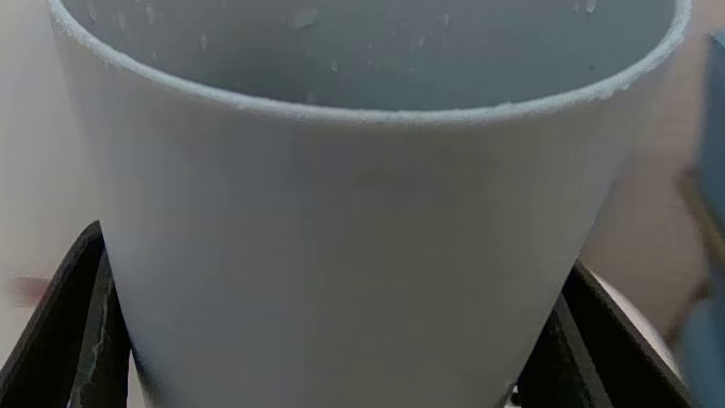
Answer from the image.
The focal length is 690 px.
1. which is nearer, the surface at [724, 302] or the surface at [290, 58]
The surface at [290, 58] is in front.
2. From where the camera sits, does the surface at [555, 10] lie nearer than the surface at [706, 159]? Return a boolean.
true
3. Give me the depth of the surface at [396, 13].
I'd say 12.3 centimetres.
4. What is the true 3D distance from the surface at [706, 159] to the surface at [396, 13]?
Somewhere around 82.5 centimetres.
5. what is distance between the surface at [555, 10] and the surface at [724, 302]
Around 81.6 centimetres.
